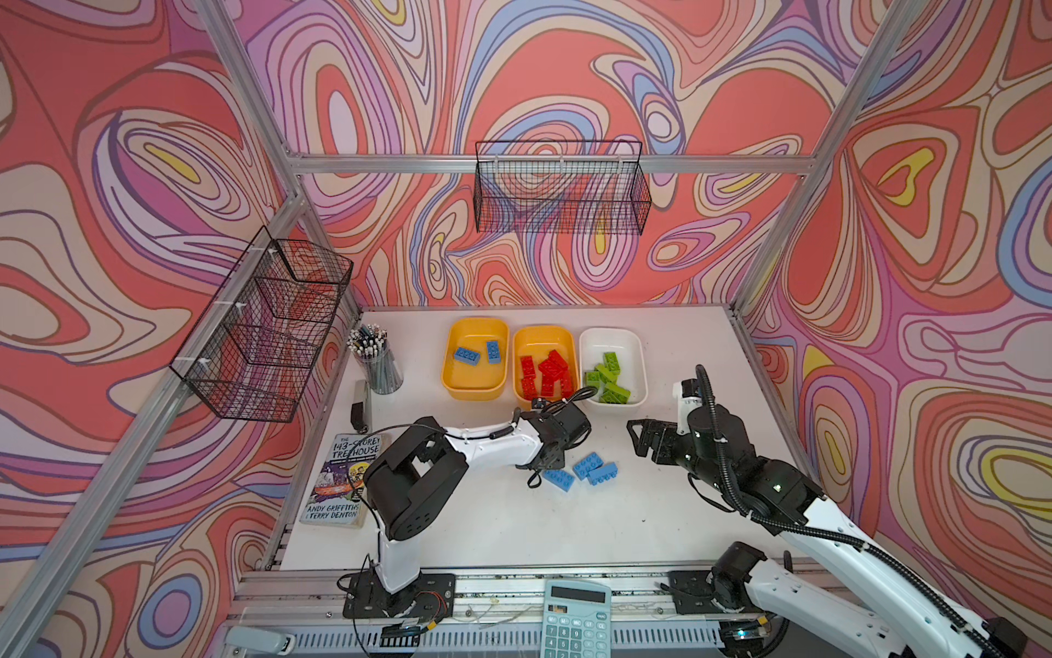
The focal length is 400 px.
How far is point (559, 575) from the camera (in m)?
0.780
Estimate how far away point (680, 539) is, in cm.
82.5
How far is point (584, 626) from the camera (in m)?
0.695
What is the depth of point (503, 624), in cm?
71.8
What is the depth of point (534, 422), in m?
0.666
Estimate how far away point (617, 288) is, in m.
1.241
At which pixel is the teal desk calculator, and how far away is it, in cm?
(577, 613), 70.9 cm
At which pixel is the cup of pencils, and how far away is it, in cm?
(369, 344), 91.5 cm
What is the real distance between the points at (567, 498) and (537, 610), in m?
0.218
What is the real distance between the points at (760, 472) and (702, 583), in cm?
35.3
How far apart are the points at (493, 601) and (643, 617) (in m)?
0.275
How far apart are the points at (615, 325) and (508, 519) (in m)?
0.639
